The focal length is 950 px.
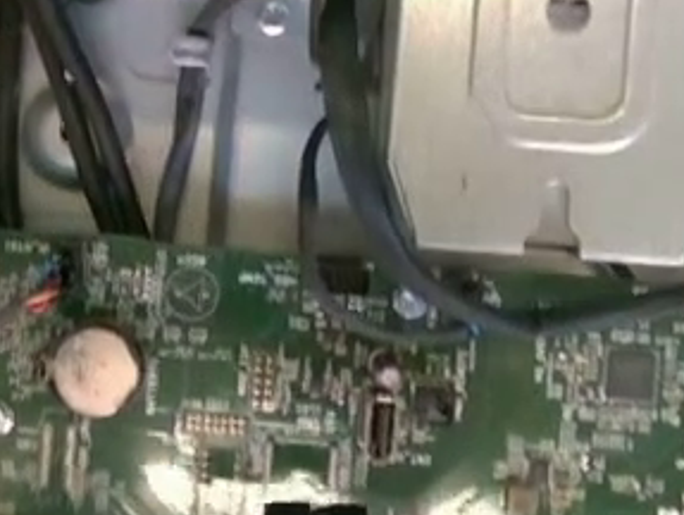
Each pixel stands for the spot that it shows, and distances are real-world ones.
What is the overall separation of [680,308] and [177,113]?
12.4 cm

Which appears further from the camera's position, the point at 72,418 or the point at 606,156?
the point at 72,418

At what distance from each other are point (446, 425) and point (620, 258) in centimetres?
9.4

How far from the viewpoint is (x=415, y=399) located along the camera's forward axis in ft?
0.736

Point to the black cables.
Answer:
(184, 98)

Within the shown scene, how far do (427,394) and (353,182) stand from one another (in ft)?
0.283

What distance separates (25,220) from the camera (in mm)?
233

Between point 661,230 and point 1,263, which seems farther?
point 1,263

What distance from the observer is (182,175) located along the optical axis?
0.229 metres

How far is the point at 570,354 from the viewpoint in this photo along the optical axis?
8.92 inches

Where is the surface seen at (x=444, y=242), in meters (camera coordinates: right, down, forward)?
(0.015, -0.002, 0.140)

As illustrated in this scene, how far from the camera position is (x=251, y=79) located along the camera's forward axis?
0.755ft

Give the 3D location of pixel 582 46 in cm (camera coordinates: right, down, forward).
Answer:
(3.4, -3.0, 13.8)

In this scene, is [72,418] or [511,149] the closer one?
[511,149]

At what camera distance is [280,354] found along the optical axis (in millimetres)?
222

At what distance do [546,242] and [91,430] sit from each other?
127mm

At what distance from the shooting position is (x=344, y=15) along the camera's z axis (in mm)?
154

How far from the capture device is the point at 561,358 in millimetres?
227
